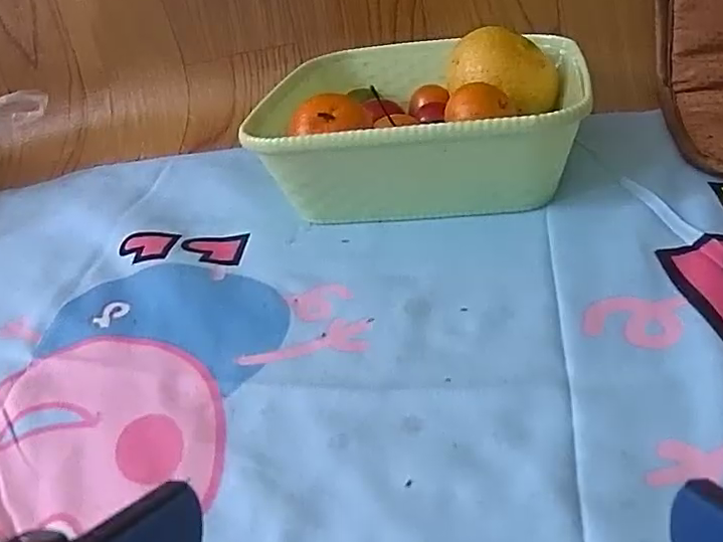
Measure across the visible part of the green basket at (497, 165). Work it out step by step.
True size ≈ 15.8 cm
Opposite edges: (242, 141), (582, 118)
Size in pixels = √((582 - 242)² + (141 - 118)²) = 341 px
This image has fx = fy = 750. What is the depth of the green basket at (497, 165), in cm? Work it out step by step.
Depth = focal length × true size / size in pixels = 750 × 15.8 / 341 = 34.8 cm
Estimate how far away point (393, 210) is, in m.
0.361
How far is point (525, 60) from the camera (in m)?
0.406
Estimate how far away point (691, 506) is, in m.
0.128
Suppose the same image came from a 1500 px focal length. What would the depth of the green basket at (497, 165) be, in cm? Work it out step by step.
Depth = focal length × true size / size in pixels = 1500 × 15.8 / 341 = 69.5 cm
